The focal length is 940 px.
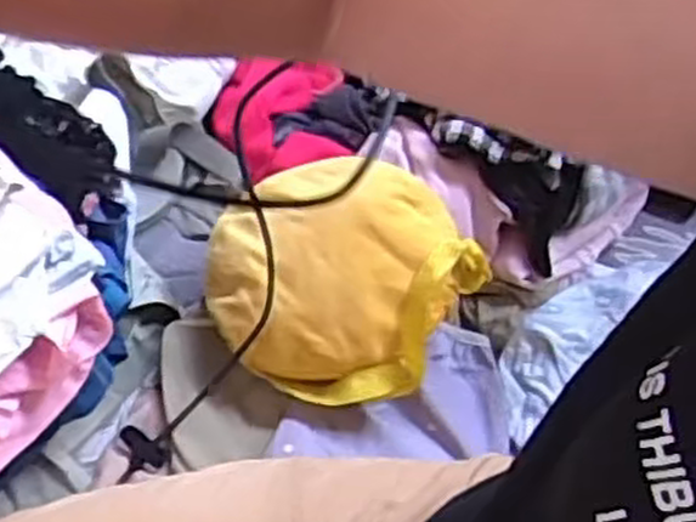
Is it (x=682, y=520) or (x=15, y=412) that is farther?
(x=15, y=412)

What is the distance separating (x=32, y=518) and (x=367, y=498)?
0.713 ft

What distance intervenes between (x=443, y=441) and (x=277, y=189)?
223mm

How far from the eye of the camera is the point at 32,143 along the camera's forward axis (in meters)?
0.69

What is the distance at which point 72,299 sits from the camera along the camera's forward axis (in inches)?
22.41

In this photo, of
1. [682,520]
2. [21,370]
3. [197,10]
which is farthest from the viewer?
[21,370]

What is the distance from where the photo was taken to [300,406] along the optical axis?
68.0 cm

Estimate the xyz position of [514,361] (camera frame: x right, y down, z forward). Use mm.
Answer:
(129, 78, 733)

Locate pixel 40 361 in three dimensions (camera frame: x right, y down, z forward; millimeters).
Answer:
(-185, 60, 559)

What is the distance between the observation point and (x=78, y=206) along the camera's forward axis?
0.71m

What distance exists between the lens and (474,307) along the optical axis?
742mm

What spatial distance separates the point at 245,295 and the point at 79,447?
6.61 inches

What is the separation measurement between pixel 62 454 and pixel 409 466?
0.832 ft

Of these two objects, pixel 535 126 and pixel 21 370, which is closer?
pixel 535 126

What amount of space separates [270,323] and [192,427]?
9.4cm

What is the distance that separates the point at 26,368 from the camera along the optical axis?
1.828ft

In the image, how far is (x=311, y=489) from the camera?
23.06 inches

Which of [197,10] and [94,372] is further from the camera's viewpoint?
[94,372]

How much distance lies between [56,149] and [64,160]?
1.0 centimetres

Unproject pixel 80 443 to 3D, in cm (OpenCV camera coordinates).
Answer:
(-19.7, 13.5, 68.6)

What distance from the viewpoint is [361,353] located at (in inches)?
26.10

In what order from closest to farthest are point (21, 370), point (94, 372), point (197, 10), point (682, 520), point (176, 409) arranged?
point (682, 520) → point (197, 10) → point (21, 370) → point (94, 372) → point (176, 409)

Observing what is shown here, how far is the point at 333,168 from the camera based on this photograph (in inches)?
27.15
